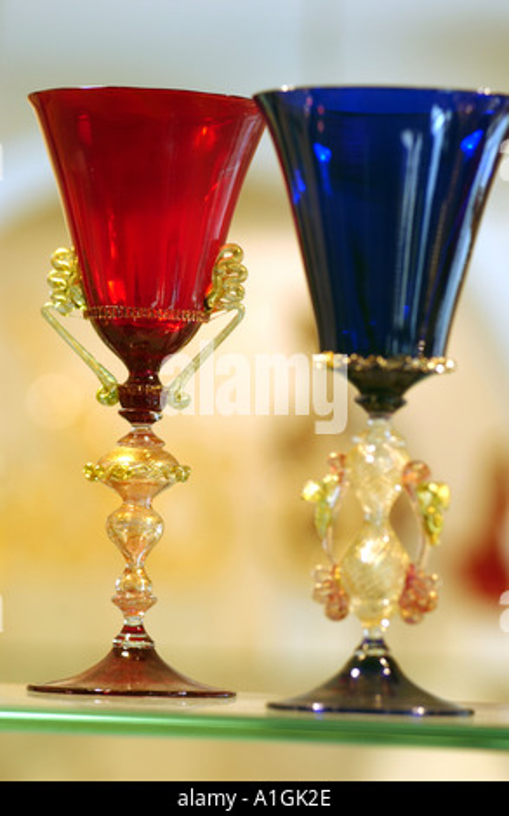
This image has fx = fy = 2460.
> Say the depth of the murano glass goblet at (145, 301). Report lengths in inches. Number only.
36.7
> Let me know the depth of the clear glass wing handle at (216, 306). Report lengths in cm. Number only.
93.9
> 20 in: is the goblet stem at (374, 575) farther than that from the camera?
Yes.
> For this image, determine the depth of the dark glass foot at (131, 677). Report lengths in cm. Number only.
91.3
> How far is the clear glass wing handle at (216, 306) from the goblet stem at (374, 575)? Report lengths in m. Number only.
0.145
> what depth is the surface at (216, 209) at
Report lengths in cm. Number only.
93.0
